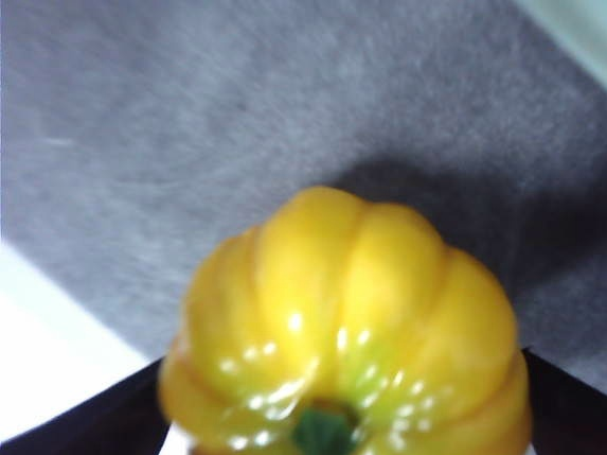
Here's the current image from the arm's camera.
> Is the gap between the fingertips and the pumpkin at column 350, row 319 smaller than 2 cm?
no
